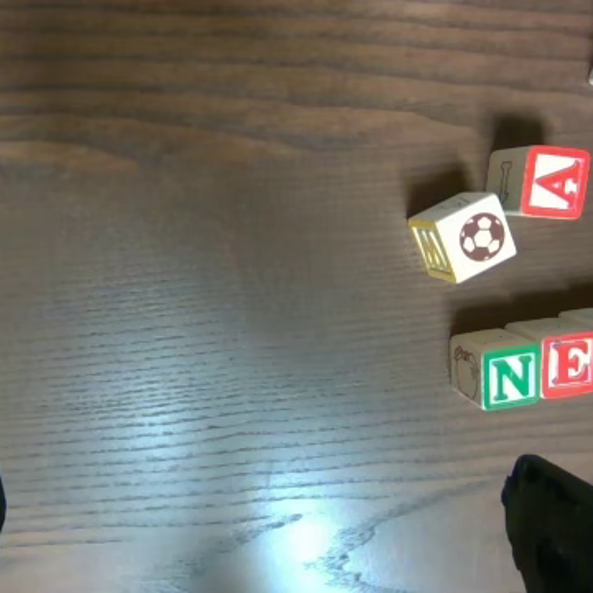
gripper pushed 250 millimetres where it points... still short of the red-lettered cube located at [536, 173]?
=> no
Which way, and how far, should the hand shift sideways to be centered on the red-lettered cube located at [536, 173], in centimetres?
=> 12.5 to the right
